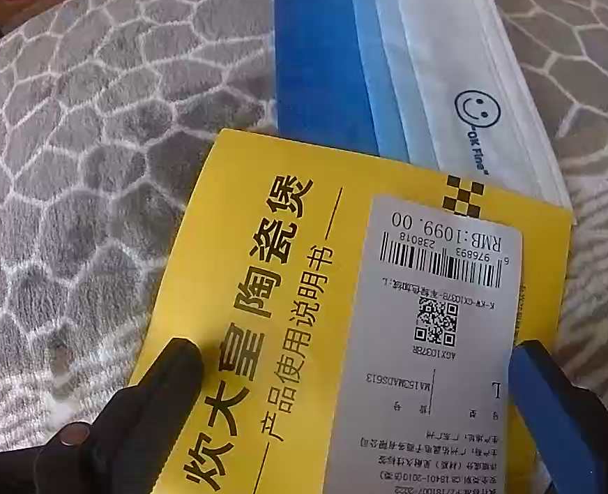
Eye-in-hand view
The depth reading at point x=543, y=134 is 5.1 inches.
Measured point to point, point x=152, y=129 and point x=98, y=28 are 3.3 inches apart.
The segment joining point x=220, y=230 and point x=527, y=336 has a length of 3.8 inches.
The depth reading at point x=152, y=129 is 5.9 inches.
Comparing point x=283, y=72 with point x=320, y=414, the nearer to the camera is point x=320, y=414.
